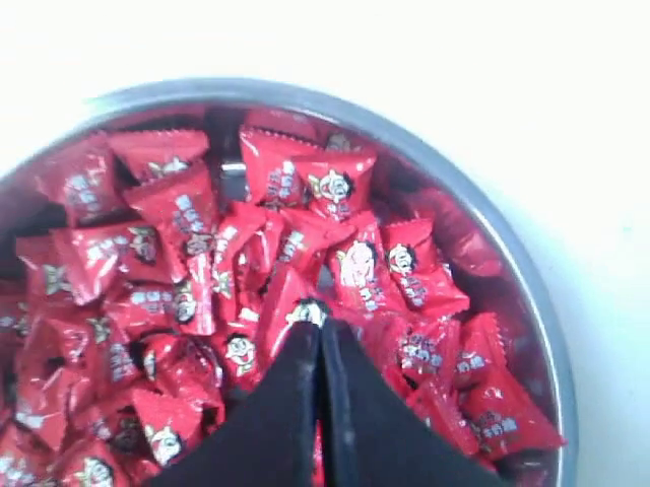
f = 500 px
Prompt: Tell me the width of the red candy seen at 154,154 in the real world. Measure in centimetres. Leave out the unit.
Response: 1.6

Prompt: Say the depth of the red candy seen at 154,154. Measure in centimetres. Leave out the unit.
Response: 16.4

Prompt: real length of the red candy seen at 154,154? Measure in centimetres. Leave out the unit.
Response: 2.6

